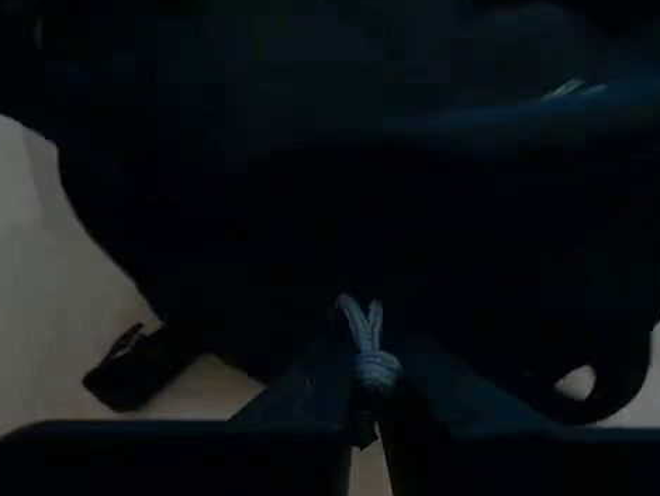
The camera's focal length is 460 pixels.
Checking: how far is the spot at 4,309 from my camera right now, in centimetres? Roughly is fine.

Depth: 24 cm.

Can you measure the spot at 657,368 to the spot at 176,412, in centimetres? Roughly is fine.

24 cm or so.

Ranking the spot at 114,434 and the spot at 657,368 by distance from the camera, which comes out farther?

The spot at 657,368 is further away.

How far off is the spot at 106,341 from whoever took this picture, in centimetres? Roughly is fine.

Looks like 23 cm.

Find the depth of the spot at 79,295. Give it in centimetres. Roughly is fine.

The spot at 79,295 sits about 24 cm away.

